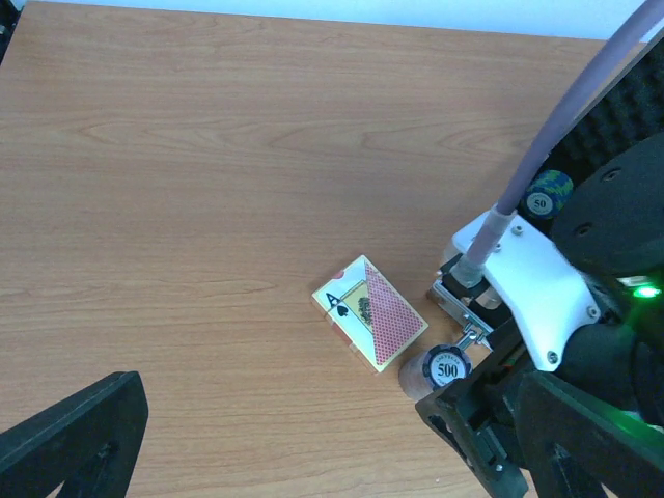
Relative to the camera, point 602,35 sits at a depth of 584 mm.
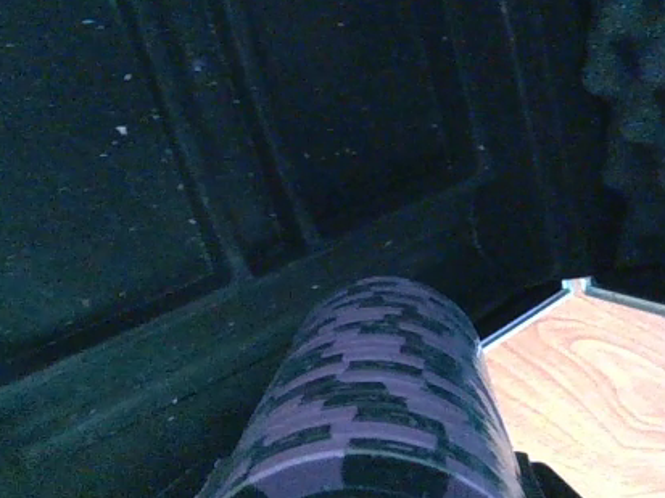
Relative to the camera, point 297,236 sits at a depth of 190 mm.
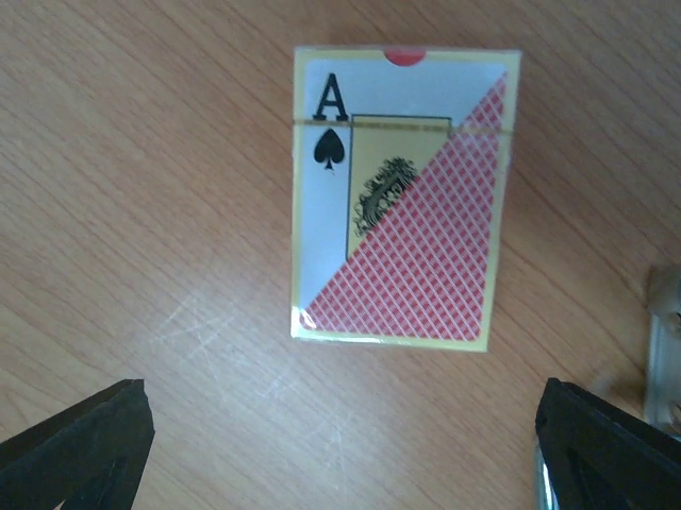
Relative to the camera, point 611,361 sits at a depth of 149 mm.
